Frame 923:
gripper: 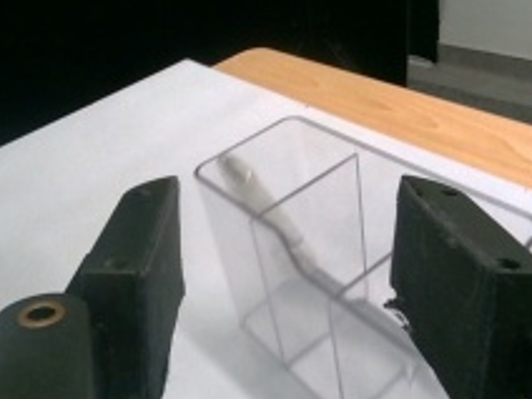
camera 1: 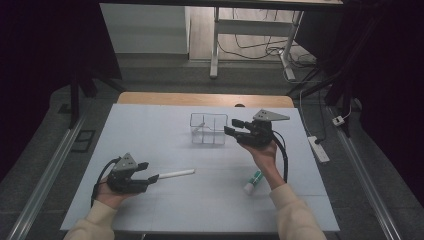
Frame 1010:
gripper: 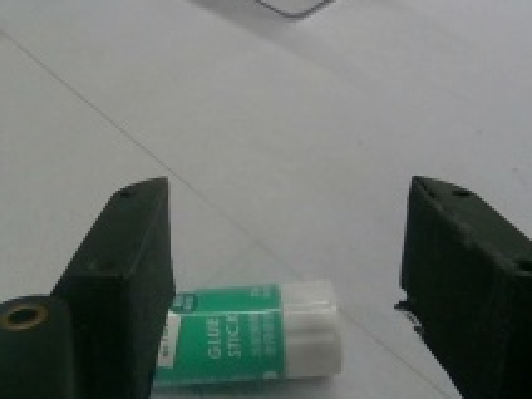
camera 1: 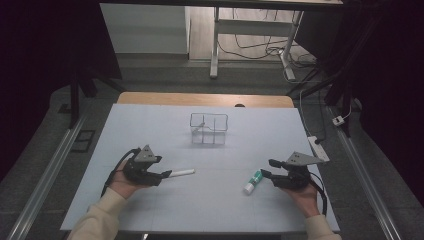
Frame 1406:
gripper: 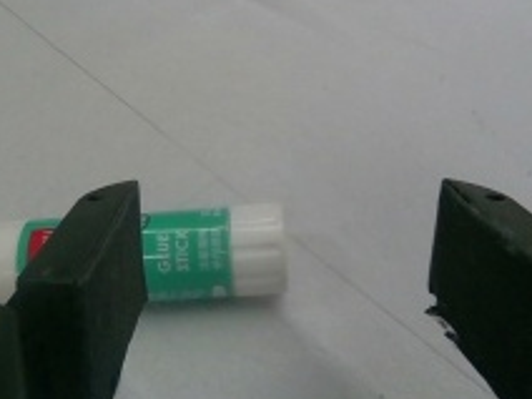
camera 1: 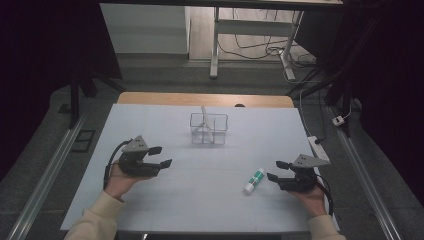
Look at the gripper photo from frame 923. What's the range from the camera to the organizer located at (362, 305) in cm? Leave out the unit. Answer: 18.4
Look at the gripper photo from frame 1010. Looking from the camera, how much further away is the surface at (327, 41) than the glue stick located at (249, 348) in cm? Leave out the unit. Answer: 11.9
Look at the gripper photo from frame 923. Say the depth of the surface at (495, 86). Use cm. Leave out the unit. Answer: 171.1
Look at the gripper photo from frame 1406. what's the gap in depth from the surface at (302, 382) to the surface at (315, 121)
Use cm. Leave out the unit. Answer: 6.1
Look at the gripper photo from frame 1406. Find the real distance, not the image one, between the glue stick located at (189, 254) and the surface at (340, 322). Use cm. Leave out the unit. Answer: 4.6
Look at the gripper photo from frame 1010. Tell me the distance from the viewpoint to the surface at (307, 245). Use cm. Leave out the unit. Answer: 18.3
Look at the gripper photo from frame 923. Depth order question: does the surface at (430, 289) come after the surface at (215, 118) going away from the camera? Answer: nope
